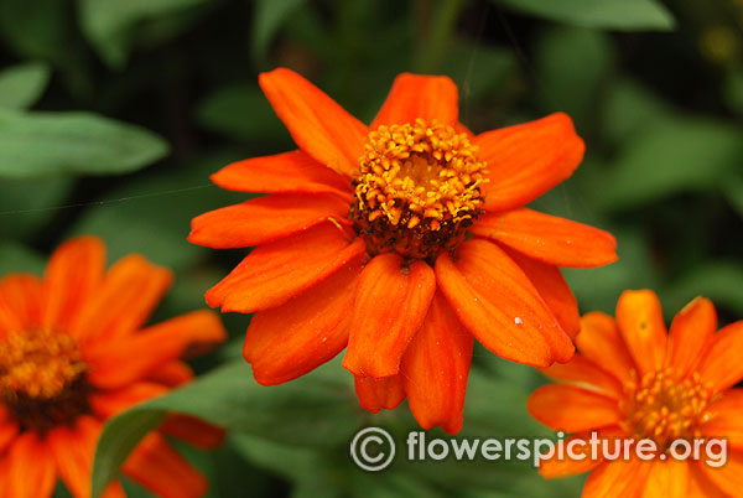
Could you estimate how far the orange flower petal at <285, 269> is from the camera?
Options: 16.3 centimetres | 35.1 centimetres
16.3 centimetres
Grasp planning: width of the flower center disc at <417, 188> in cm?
1.7 centimetres
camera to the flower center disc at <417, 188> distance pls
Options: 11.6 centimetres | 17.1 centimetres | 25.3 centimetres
17.1 centimetres
